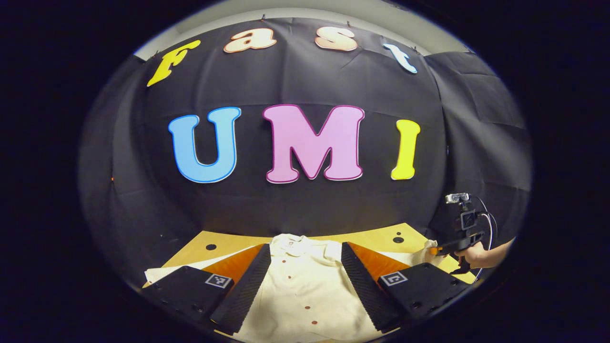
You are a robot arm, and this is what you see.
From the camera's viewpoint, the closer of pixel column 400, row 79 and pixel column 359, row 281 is pixel column 359, row 281.
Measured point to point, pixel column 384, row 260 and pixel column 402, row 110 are 69.5 cm apart.
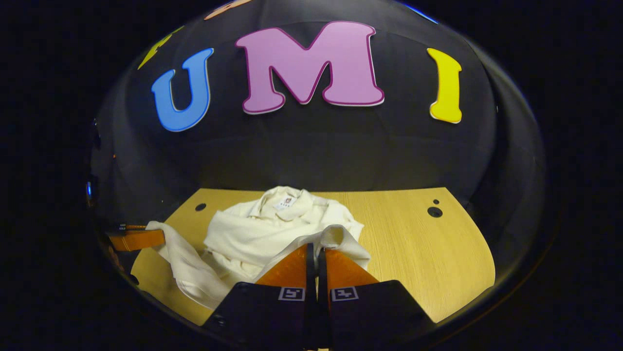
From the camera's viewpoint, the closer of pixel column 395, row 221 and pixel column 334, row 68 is pixel column 334, row 68.
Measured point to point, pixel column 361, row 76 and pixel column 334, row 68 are 6.6 cm apart.
